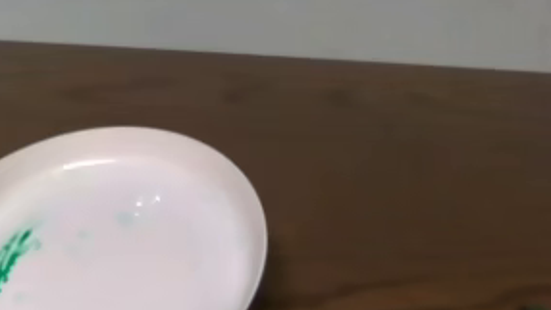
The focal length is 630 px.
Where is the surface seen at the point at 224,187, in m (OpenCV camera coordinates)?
(-0.028, 0.017, 0.333)

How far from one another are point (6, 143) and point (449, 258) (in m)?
0.316

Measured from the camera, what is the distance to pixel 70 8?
57.6 cm

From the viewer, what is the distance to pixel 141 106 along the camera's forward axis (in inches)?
20.16

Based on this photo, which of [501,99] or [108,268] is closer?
[108,268]

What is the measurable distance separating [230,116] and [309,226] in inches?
5.81

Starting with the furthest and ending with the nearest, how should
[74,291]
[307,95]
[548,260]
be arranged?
[307,95] → [548,260] → [74,291]

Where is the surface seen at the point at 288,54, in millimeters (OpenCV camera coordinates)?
(10, -97, 608)

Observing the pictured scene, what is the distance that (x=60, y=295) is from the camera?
0.968 ft

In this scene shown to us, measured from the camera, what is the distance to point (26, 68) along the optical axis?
1.827 ft

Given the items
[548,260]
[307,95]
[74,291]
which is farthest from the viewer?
[307,95]

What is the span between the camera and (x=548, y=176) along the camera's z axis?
470 mm

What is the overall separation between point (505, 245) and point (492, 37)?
0.269 metres

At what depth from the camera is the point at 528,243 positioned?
1.314ft

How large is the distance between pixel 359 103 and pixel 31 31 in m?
0.321

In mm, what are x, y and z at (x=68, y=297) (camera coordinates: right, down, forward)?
(-101, 70, 295)

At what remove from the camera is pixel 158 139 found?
36.5 centimetres

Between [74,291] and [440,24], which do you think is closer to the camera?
[74,291]

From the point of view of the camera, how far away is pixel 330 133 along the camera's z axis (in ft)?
1.628

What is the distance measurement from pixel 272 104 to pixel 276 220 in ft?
0.520

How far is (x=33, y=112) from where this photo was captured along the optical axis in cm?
48.9

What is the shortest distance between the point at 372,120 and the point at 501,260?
0.170m

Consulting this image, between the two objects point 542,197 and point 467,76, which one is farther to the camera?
point 467,76
